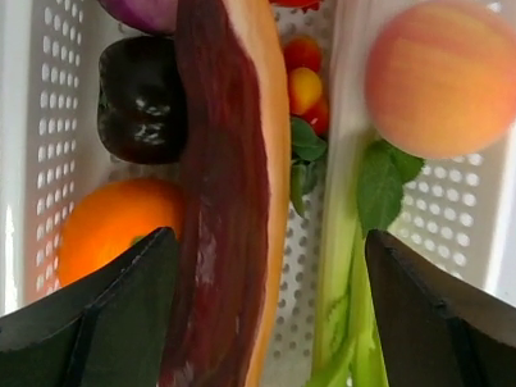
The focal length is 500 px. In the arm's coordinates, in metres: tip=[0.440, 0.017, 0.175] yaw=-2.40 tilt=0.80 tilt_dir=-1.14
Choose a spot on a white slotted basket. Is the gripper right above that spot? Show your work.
White slotted basket: at (24, 123)
Spot straight below the gripper: (225, 203)
Offset right in the image ≈ -0.079 m
Offset up in the image ≈ 0.035 m
Image right, in the arm's axes = (cos(yaw), sin(yaw)) = (cos(-2.40), sin(-2.40)) = (-0.737, -0.675)
Image up, in the arm's axes = (-sin(yaw), cos(yaw)) = (0.675, -0.737)
Move = offset right × image right + offset up × image up = -0.079 × (-0.737, -0.675) + 0.035 × (0.675, -0.737) = (0.082, 0.028) m
Target = tip + move = (0.440, 0.017) + (0.082, 0.028) = (0.522, 0.045) m
Length of the move = √(0.082² + 0.028²) = 0.087 m
Lined up (within 0.02 m)? 0.087 ≥ 0.02, so no
